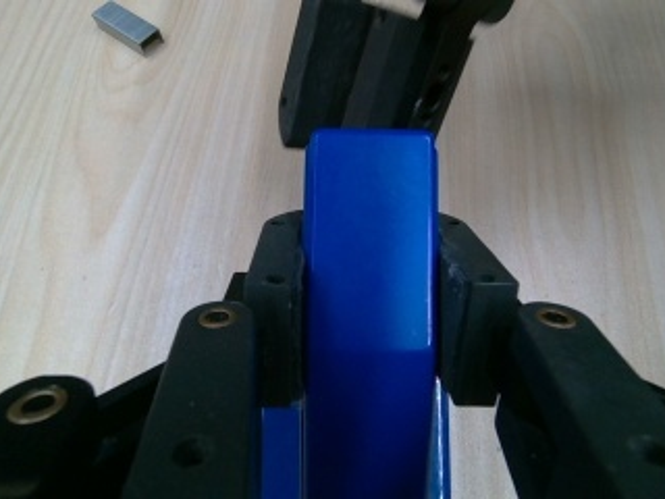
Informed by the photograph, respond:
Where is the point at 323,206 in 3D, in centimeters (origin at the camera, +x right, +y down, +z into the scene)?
(-0.1, -0.7, 7.3)

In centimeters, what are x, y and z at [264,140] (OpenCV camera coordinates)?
(-2.8, -4.6, 18.8)

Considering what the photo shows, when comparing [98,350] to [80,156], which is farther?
[80,156]

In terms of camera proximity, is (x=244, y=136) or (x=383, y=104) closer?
(x=383, y=104)

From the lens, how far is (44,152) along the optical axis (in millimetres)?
191

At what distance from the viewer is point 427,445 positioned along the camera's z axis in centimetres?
7.2

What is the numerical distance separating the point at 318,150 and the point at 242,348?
34 millimetres

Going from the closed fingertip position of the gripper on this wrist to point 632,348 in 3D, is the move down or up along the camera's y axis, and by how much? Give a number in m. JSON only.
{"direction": "down", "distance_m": 0.025}

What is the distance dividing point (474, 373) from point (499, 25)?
193mm

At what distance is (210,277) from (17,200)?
92mm

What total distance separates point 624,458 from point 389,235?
1.63 inches

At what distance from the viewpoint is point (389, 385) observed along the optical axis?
0.071 meters

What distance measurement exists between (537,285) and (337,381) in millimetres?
109

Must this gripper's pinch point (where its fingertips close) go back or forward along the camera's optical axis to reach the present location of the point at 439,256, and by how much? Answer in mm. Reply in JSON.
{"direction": "back", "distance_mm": 36}

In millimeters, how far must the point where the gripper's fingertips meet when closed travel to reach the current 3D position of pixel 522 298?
68

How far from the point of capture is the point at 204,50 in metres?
0.213

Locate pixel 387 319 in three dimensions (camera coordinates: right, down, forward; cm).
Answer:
(0.9, 1.1, 7.1)

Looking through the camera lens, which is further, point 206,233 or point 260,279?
point 206,233

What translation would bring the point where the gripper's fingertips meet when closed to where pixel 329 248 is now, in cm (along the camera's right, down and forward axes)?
(-1.0, -0.7, -4.0)

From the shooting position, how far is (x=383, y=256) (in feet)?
0.238

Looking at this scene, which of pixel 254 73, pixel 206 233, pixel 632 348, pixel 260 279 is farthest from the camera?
pixel 254 73

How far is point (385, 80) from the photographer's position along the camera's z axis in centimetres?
9.3

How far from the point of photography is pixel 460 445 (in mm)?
134

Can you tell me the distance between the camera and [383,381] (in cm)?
7.1

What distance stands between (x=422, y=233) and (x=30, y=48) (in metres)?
0.241

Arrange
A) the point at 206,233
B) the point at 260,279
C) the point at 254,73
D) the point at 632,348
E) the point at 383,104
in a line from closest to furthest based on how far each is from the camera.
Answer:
the point at 260,279
the point at 383,104
the point at 632,348
the point at 206,233
the point at 254,73

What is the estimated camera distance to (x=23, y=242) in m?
0.173
